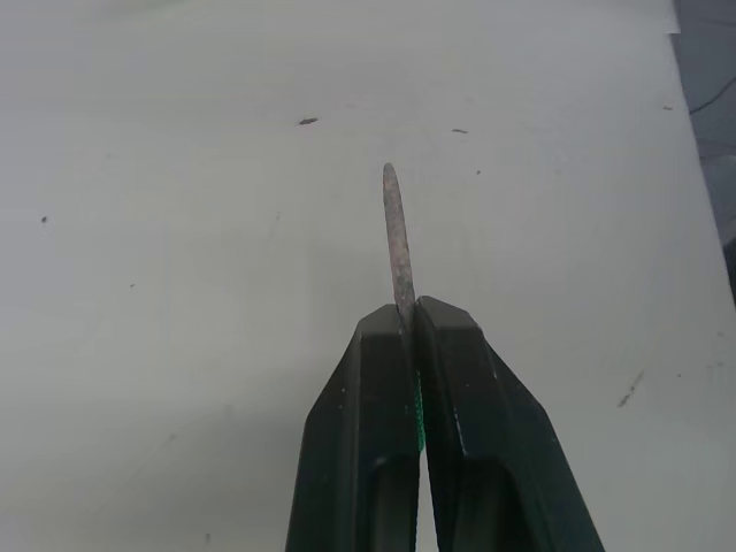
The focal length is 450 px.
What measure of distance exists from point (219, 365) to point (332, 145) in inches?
3.58

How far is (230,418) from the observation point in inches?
5.01

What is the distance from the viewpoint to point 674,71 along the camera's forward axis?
0.206 metres

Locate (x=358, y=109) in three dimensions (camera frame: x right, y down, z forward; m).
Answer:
(-0.004, -0.066, 0.182)

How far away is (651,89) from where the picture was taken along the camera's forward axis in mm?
200

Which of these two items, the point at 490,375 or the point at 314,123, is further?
the point at 314,123

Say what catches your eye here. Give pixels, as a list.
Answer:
- lace (396, 236)

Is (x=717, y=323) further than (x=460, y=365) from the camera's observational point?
Yes

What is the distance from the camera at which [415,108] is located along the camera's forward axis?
0.184 m

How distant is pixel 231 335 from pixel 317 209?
0.052m

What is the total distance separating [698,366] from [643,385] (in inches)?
0.85

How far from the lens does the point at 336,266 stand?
0.151 m

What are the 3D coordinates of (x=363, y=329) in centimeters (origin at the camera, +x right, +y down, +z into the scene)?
(-0.1, 1.0, 8.0)

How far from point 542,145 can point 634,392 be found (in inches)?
3.88

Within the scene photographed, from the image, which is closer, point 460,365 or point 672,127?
point 460,365

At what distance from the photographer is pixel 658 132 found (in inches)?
7.45

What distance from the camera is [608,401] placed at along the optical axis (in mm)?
139

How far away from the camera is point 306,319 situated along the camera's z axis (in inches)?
5.63
